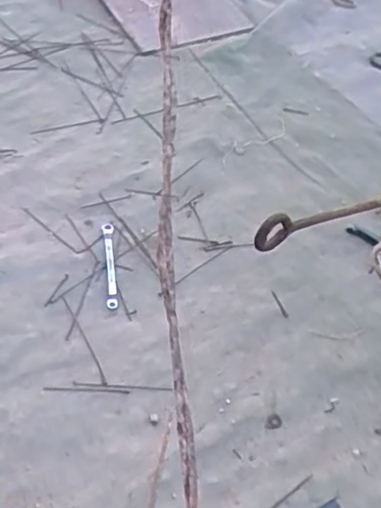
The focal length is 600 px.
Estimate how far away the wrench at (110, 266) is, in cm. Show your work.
Edge pixels: (107, 223), (112, 310)
Actual span across the view ~ 12.5 cm
Apparent span = sqrt((112 - 107)**2 + (310 - 223)**2) = 87 px
Distance from the camera = focal length * actual span / apparent span = 600 * 12.5 / 87 = 86.2 cm
